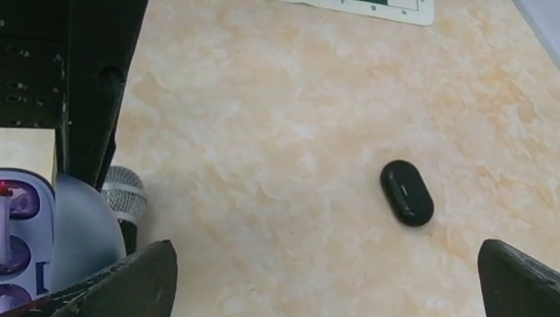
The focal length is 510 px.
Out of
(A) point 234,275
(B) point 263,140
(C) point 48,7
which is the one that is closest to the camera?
(C) point 48,7

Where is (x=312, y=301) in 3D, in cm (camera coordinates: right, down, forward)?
(2.8, 12.0, 42.3)

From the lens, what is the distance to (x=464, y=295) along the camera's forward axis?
17.38 inches

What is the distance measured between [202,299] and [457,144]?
0.30 meters

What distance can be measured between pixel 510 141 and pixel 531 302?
1.541 feet

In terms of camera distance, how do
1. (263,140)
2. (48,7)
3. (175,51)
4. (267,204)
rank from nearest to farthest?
(48,7) < (267,204) < (263,140) < (175,51)

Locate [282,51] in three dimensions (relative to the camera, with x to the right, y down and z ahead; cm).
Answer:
(0.4, -11.2, 53.9)

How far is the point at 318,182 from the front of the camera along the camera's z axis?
1.558 feet

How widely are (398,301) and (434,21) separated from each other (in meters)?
0.34

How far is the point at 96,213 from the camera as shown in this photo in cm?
14.4

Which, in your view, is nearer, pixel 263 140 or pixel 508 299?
pixel 508 299

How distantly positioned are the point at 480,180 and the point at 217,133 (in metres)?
0.27

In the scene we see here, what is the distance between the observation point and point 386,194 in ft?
1.54

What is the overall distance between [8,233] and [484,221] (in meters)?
0.43

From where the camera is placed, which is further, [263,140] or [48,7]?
[263,140]

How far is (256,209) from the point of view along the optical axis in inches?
17.92

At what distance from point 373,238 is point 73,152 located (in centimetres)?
33.3

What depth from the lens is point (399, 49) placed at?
56.3cm

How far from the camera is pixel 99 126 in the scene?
172mm

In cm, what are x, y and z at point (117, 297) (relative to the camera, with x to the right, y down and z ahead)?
(-3.4, 3.0, 11.1)

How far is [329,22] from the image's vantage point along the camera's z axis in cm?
56.7

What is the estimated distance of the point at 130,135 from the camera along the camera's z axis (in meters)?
0.47

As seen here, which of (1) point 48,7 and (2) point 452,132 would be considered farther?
(2) point 452,132
